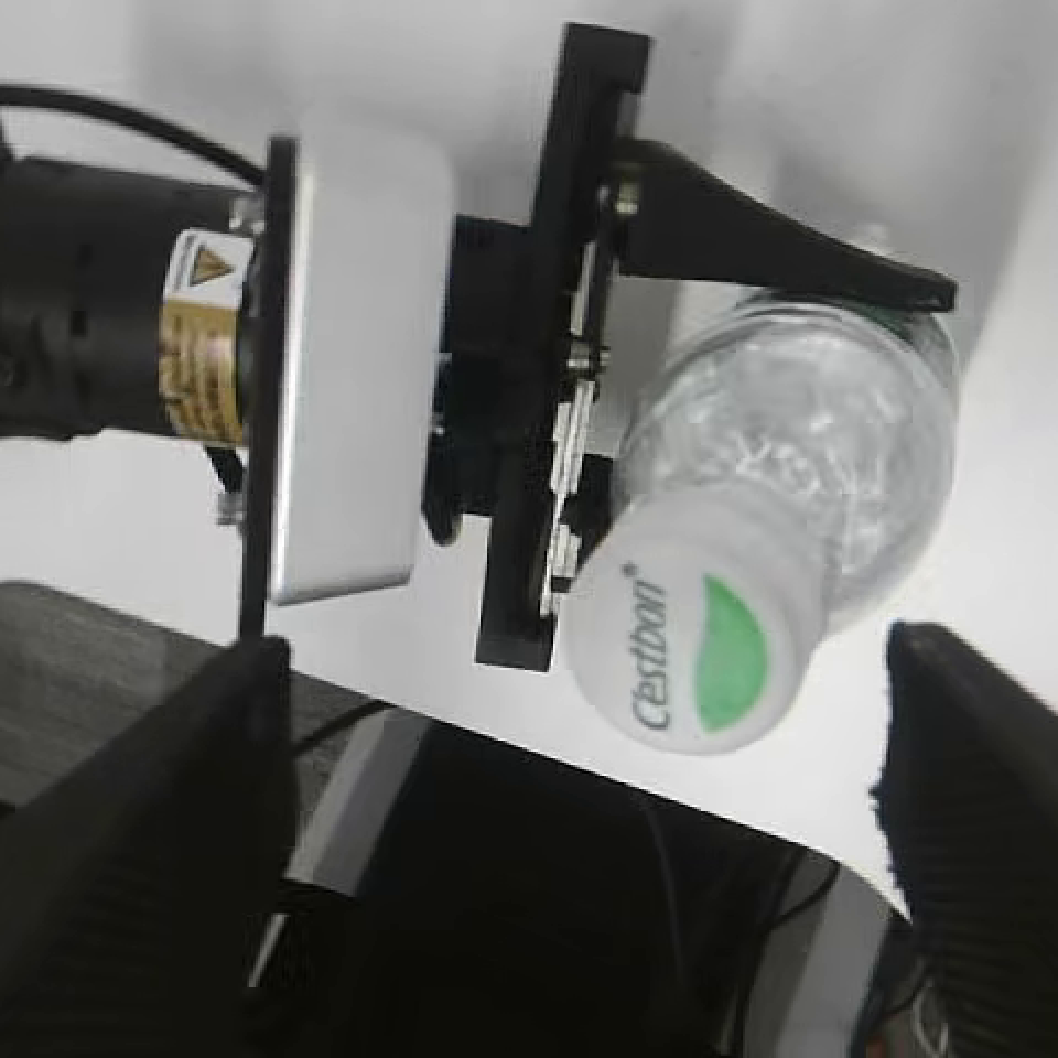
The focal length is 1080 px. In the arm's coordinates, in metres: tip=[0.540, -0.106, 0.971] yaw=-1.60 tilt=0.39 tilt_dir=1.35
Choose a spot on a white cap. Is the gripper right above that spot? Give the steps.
White cap: at (695, 611)
Spot straight below the gripper: (643, 636)
Offset right in the picture ~ 0.006 m
Offset up in the picture ~ 0.004 m
Picture right, in the arm's axes = (cos(yaw), sin(yaw)) = (cos(-1.60), sin(-1.60)) = (-0.029, -1.000)
Picture up, in the arm's axes = (-sin(yaw), cos(yaw)) = (1.000, -0.029)
Move = offset right * picture right + offset up * picture up = 0.006 * (-0.029, -1.000) + 0.004 * (1.000, -0.029) = (0.004, -0.006) m
Target = tip + move = (0.540, -0.106) + (0.004, -0.006) = (0.544, -0.112) m
Distance to move = sqrt(0.004**2 + (-0.006)**2) = 0.007 m
Lined up (within 0.02 m)? 0.007 < 0.02, so yes
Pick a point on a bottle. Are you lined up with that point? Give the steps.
Bottle: at (783, 468)
Spot straight below the gripper: (643, 636)
Offset right in the picture ~ 0.008 m
Offset up in the picture ~ 0.008 m
Picture right, in the arm's axes = (cos(yaw), sin(yaw)) = (cos(-1.60), sin(-1.60)) = (-0.029, -1.000)
Picture up, in the arm's axes = (-sin(yaw), cos(yaw)) = (1.000, -0.029)
Move = offset right * picture right + offset up * picture up = 0.008 * (-0.029, -1.000) + 0.008 * (1.000, -0.029) = (0.008, -0.008) m
Target = tip + move = (0.540, -0.106) + (0.008, -0.008) = (0.548, -0.114) m
Distance to move = sqrt(0.008**2 + (-0.008)**2) = 0.011 m
Lined up (within 0.02 m)? 0.011 < 0.02, so yes
